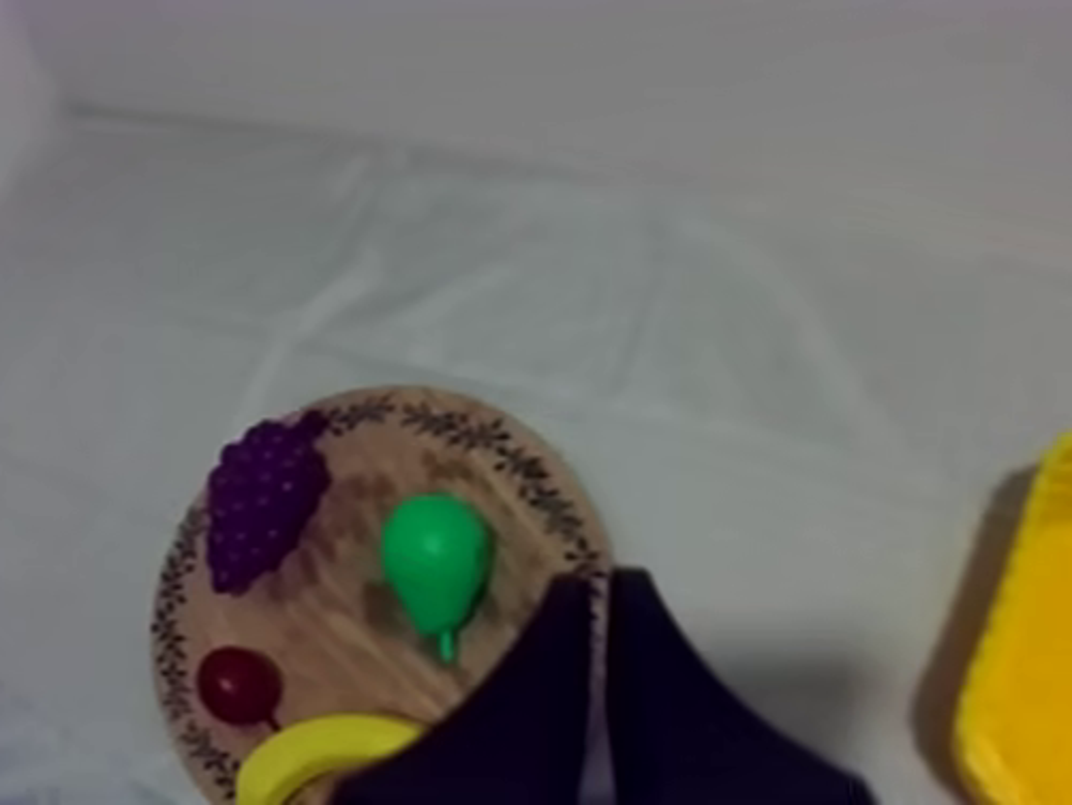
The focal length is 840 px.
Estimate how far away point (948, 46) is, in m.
0.439
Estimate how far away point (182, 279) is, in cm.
60.8
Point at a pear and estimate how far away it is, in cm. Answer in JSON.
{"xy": [439, 559], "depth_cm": 42.6}
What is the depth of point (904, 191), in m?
0.547
